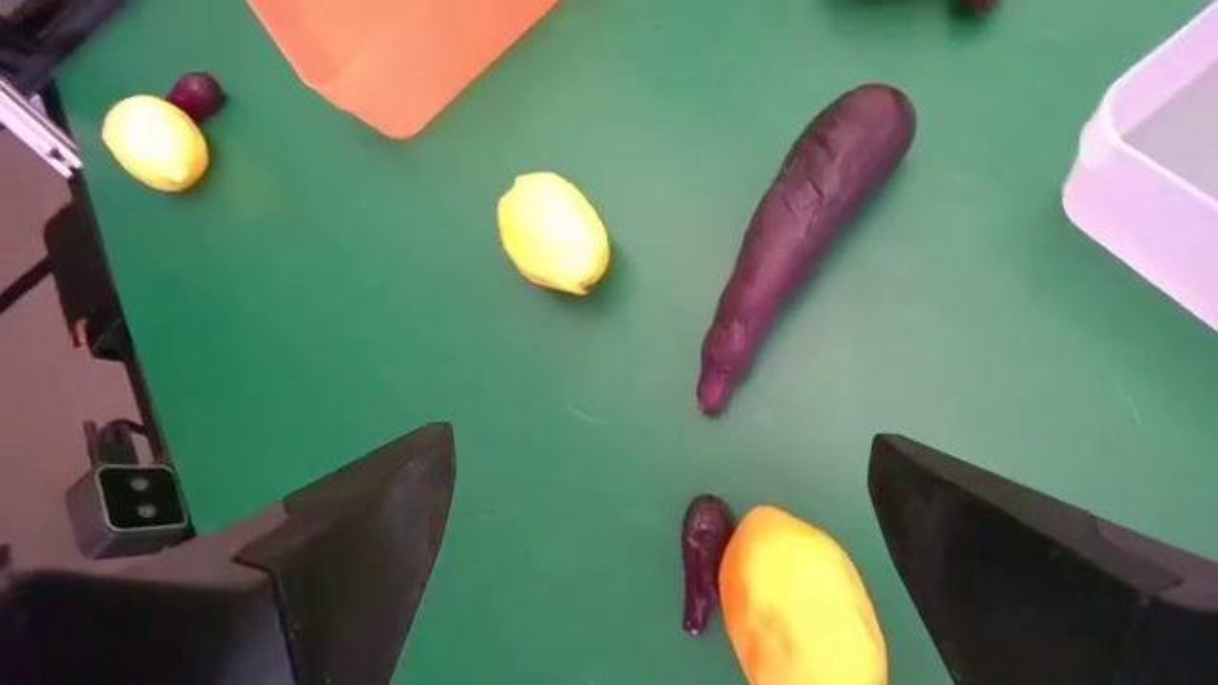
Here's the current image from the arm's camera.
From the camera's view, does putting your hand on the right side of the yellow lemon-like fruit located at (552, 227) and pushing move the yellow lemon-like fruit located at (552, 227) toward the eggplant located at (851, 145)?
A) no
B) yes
A
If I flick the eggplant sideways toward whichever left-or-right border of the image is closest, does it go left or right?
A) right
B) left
A
